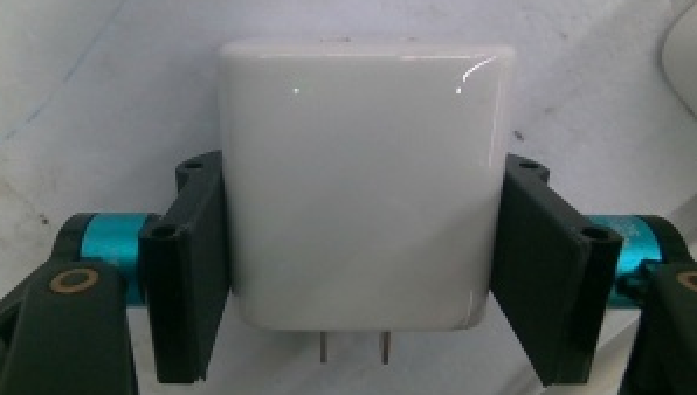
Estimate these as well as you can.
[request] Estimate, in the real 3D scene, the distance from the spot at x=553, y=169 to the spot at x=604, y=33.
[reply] 2.8 centimetres.
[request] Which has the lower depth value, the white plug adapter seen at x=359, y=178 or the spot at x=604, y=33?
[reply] The white plug adapter seen at x=359, y=178.
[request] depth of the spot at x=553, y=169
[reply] 10.9 centimetres.
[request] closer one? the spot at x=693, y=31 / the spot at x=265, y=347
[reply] The spot at x=693, y=31.
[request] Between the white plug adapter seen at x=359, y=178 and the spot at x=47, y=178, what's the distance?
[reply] 7.7 centimetres.
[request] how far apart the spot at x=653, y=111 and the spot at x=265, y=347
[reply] 9.9 centimetres.
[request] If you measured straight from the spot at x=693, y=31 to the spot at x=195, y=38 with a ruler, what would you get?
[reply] 9.2 centimetres.
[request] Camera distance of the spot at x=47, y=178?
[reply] 10.5 centimetres.
